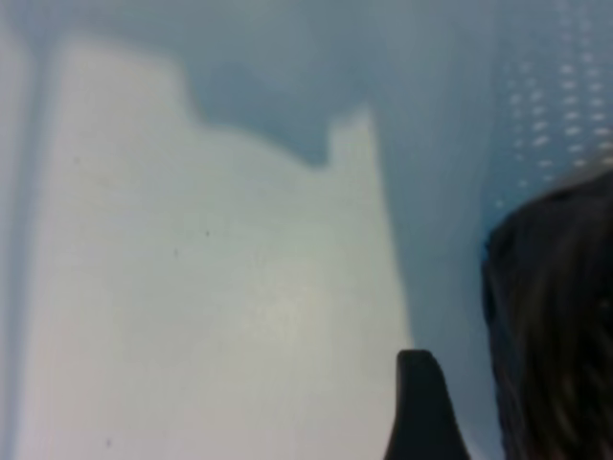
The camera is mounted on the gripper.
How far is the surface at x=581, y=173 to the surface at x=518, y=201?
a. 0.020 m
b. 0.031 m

a

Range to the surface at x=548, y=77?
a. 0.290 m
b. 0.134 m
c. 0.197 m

b

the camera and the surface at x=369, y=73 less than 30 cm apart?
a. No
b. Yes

b

